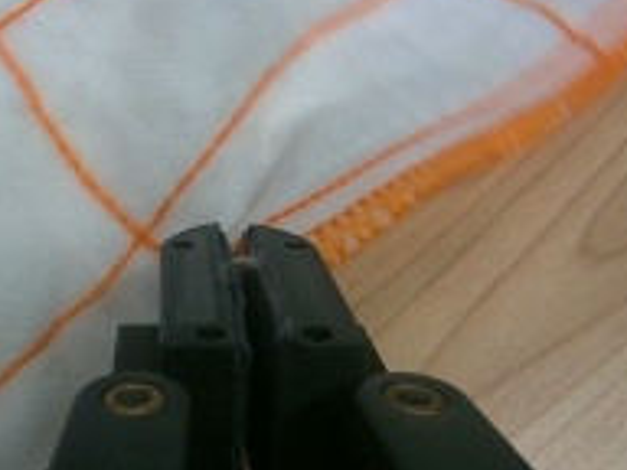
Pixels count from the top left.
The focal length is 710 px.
| sensor-to-point at (511, 174) distance (metres) | 0.141 |
| farthest of the point at (253, 86) and the point at (240, 380) | point at (253, 86) |
| further back: the point at (511, 367) or the point at (344, 321) | point at (511, 367) |
| distance between the point at (138, 27) and the point at (187, 370) (metres) | 0.072 |
| viewer distance to the point at (187, 370) (metres) | 0.076 |
